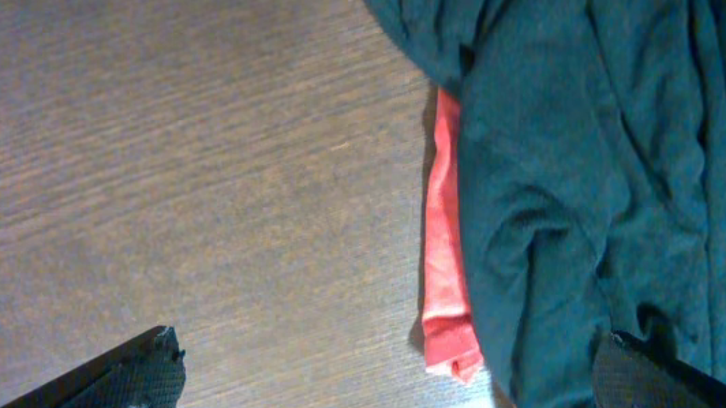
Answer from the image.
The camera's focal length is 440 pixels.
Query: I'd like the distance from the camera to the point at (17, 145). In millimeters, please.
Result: roughly 209 mm
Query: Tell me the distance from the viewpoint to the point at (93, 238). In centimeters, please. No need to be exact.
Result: roughly 22 cm
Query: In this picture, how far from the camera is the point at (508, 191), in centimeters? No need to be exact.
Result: roughly 19 cm
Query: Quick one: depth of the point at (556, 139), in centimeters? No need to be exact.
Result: roughly 18 cm
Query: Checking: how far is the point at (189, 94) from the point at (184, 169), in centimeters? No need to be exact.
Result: roughly 3 cm
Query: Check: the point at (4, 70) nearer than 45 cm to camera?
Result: yep
